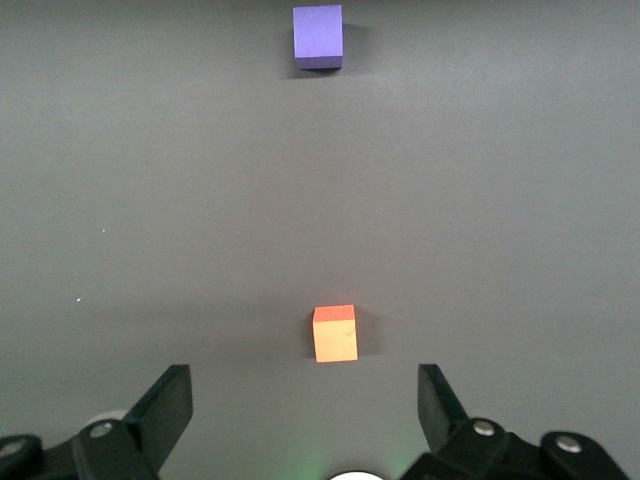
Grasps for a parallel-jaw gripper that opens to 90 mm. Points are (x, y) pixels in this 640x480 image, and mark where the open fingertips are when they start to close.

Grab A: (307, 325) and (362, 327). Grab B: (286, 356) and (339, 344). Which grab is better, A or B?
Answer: A

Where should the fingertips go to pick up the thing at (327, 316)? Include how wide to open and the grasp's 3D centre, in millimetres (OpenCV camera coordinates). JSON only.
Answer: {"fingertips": [[309, 333], [362, 329]], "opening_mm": 81, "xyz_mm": [20, 138, 590]}

